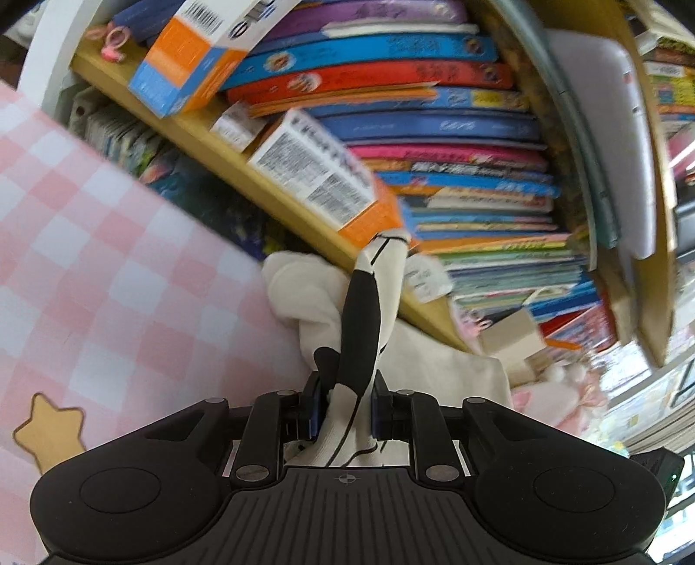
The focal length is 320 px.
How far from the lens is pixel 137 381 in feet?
0.388

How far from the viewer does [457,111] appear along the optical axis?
227 mm

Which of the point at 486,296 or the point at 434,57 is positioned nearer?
the point at 434,57

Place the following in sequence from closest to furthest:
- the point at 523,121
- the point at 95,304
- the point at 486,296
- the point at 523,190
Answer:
the point at 95,304 → the point at 523,121 → the point at 523,190 → the point at 486,296

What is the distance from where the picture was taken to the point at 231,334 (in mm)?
173

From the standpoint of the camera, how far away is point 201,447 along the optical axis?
6.6cm

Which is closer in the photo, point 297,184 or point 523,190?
point 297,184

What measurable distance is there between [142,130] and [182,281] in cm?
17.0

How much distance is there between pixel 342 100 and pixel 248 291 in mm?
160

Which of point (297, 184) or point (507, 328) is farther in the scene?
point (507, 328)

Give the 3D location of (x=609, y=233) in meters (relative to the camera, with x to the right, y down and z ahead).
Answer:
(0.253, -0.063, 0.233)

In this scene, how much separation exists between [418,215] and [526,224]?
0.128 metres

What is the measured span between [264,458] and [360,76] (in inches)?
9.98

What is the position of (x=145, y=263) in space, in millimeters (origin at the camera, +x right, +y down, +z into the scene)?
(-109, -19, 150)

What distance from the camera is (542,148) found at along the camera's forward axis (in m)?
0.239

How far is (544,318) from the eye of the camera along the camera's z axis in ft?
1.316

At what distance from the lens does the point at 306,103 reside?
0.706ft

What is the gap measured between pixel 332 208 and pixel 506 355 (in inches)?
11.69

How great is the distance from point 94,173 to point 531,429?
0.801 feet

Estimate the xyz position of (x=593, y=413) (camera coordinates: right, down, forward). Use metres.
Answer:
(0.368, 0.172, 0.360)

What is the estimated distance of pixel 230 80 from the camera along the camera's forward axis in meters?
0.203

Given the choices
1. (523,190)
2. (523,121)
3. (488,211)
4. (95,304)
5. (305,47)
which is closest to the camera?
(95,304)

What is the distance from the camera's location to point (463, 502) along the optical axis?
50 millimetres
